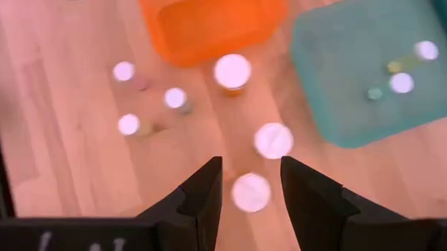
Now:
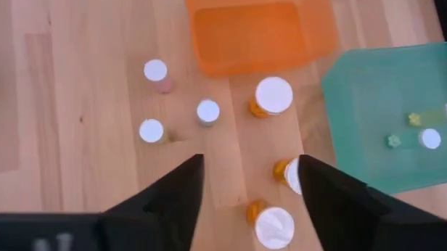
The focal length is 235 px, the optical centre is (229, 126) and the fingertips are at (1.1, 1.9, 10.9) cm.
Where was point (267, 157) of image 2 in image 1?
[246, 132]
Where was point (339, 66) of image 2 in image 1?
[295, 30]
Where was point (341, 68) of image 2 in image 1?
[297, 31]
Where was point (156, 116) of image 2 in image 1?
[139, 112]
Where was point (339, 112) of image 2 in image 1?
[308, 75]
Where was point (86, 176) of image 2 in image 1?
[91, 176]
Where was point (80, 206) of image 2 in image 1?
[92, 202]
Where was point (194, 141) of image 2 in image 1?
[177, 129]
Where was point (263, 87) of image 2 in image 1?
[221, 67]
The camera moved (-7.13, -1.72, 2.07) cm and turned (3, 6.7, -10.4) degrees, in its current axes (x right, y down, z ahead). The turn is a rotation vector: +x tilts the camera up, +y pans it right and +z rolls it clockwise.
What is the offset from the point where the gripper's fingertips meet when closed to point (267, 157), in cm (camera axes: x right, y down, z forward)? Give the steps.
Same point in image 1: (246, 132)
Lens distortion: small
Corrected for the turn = (246, 132) rotated by (-3, -6.7, 10.4) degrees = (216, 145)
Shift in x = 216 − 267 = -51 px
Pixels from centre = 216 − 229 = -13 px
Depth = (focal length × move right − pixels from centre × move ahead) / shift = (235 × (-7.13) − (-13) × 2.07) / (-51) = (-1675.55 − (-26.91)) / (-51) = -1648.64 / (-51) = 32.3 cm
Right of the camera = (x − centre x) × depth / focal length = (267 − 229) × 32.3 / 235 = 5.2 cm
Down from the camera = (y − centre y) × depth / focal length = (157 − 126) × 32.3 / 235 = 4.3 cm
Offset = (right, down, depth) − fingertips = (5.2, 4.3, 32.3) − (1.1, 1.9, 10.9) = (4.1, 2.4, 21.4) cm
Is that point where the fingertips would close? no
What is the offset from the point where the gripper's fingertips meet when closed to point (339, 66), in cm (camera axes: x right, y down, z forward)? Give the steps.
Same point in image 1: (295, 30)
Lens distortion: small
Corrected for the turn = (295, 30) rotated by (-3, -6.7, 10.4) degrees = (280, 57)
Shift in x = 280 − 339 = -59 px
Pixels from centre = 280 − 229 = 51 px
Depth = (focal length × move right − pixels from centre × move ahead) / shift = (235 × (-7.13) − 51 × 2.07) / (-59) = (-1675.55 − 105.57) / (-59) = -1781.12 / (-59) = 30.2 cm
Right of the camera = (x − centre x) × depth / focal length = (339 − 229) × 30.2 / 235 = 14.1 cm
Down from the camera = (y − centre y) × depth / focal length = (66 − 126) × 30.2 / 235 = -7.7 cm
Offset = (right, down, depth) − fingertips = (14.1, -7.7, 30.2) − (1.1, 1.9, 10.9) = (13.0, -9.6, 19.3) cm
Is that point where the fingertips would close? no
